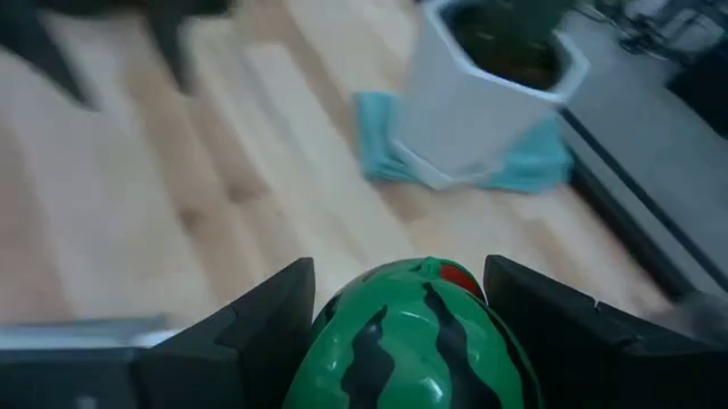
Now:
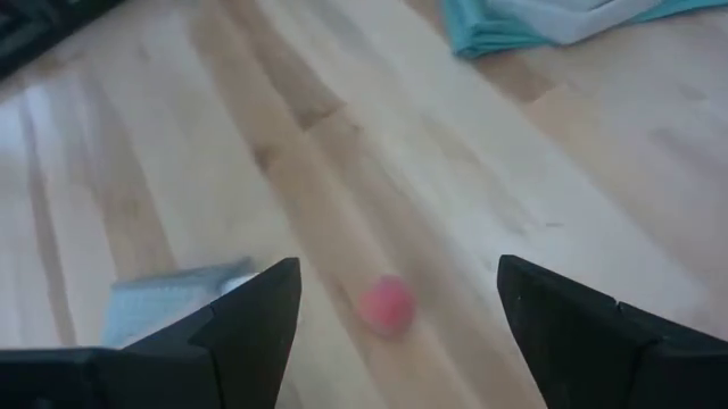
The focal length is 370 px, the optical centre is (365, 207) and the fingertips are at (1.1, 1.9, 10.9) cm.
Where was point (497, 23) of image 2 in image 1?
[394, 163]
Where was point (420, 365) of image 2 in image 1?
out of view
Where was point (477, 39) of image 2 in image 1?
[378, 168]
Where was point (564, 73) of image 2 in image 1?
[432, 209]
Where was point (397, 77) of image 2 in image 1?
[317, 179]
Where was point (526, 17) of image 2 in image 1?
[412, 165]
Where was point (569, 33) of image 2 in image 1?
[438, 184]
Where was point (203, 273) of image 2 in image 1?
[113, 325]
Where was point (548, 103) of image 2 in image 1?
[420, 228]
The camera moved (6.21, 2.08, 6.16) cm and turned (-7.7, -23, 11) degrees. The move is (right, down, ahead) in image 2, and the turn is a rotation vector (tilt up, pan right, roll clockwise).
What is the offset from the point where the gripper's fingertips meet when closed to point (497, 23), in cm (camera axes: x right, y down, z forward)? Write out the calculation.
Same point in image 1: (394, 163)
Lens distortion: small
Without the rotation = (394, 163) rotated by (7.7, 23, -11) degrees = (544, 81)
Shift in y = 81 − 23 = 58 px
Pixels from centre = 81 − 207 = -126 px
Depth = (focal length × move down − pixels from centre × move ahead) / shift = (370 × 2.08 − (-126) × 6.16) / 58 = (769.6 − (-776.16)) / 58 = 1545.76 / 58 = 26.7 cm
Right of the camera ≈ 9.6 cm
Down from the camera ≈ -13.5 cm
Offset = (right, down, depth) − fingertips = (9.6, -13.5, 26.7) − (1.1, 1.9, 10.9) = (8.5, -15.4, 15.8) cm
Is that point where the fingertips would close? no
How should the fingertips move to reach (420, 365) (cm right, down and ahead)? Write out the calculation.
Same point in image 1: out of view, so can't triangulate
Estimated depth ≈ 21.0 cm
Right of the camera = (x − centre x) × depth / focal length = (420 − 365) × 21.0 / 370 = 3.1 cm
Down from the camera = (y − centre y) × depth / focal length = (365 − 207) × 21.0 / 370 = 9.0 cm
Offset = (right, down, depth) − fingertips = (3.1, 9.0, 21.0) − (1.1, 1.9, 10.9) = (2.0, 7.1, 10.1) cm
Is that point where the fingertips would close? no
